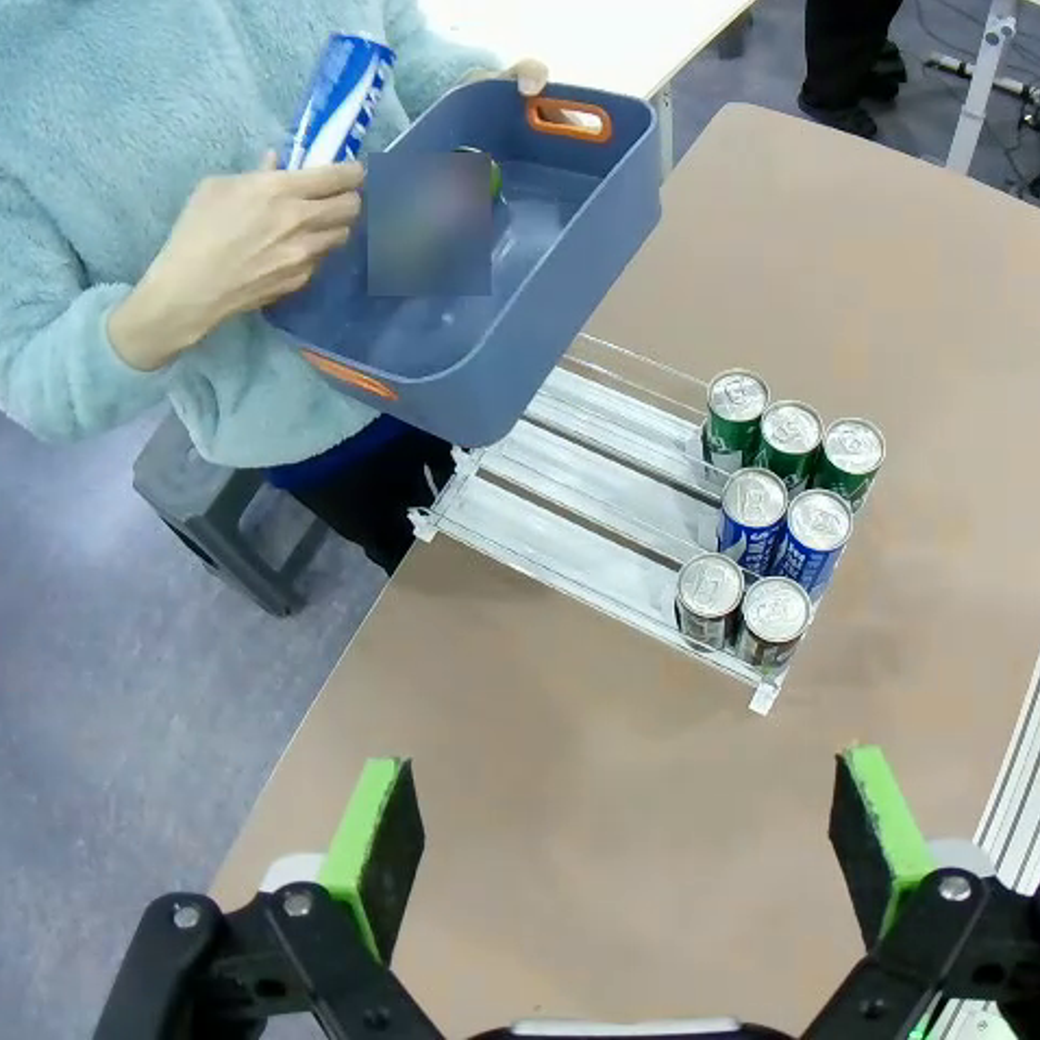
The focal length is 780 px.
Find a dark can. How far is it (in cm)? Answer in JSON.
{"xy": [708, 582], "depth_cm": 59.0}
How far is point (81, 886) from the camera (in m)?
1.420
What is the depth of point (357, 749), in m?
0.679
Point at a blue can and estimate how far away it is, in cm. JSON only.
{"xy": [355, 62], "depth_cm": 43.4}
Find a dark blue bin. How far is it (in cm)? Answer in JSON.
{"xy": [434, 344], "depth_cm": 57.9}
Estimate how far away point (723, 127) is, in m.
0.971
